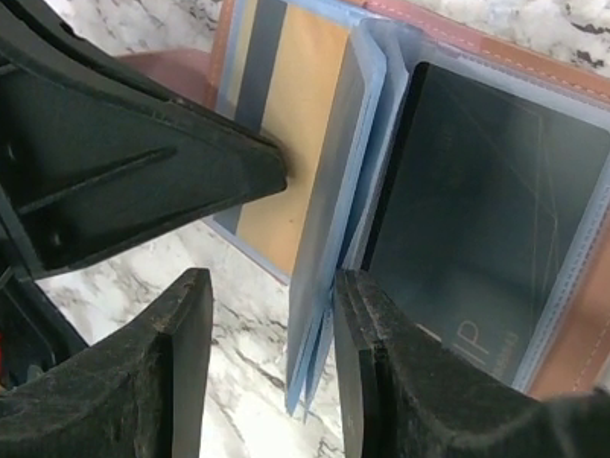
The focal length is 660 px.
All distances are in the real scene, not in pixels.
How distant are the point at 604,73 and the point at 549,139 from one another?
0.02 metres

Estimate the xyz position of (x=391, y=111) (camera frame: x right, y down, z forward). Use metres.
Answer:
(0.018, -0.024, 0.135)

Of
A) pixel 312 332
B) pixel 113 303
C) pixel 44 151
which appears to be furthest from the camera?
pixel 113 303

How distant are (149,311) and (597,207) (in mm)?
103

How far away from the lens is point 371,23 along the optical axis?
0.17 m

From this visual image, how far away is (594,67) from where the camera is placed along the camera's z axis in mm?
151

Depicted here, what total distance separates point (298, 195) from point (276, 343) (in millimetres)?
63

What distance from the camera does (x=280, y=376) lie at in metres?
0.25

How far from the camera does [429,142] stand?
179 millimetres

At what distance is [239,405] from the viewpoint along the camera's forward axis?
0.27 meters

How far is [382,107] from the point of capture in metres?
0.14

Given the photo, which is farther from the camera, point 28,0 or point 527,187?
point 28,0

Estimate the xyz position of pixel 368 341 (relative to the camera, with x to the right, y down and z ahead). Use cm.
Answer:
(1.0, 1.7, 10.0)

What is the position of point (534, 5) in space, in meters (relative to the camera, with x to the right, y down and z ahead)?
(0.056, -0.054, 0.157)

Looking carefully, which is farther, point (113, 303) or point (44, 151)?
point (113, 303)

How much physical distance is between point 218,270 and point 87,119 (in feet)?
0.30

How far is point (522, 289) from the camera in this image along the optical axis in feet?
0.55

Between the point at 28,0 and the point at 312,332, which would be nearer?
the point at 312,332

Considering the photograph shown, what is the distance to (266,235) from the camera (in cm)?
23.1

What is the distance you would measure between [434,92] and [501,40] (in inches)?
0.86

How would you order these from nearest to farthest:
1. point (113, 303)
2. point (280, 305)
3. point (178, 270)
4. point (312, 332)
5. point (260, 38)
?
point (312, 332) → point (260, 38) → point (280, 305) → point (178, 270) → point (113, 303)

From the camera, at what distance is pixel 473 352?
7.14 inches
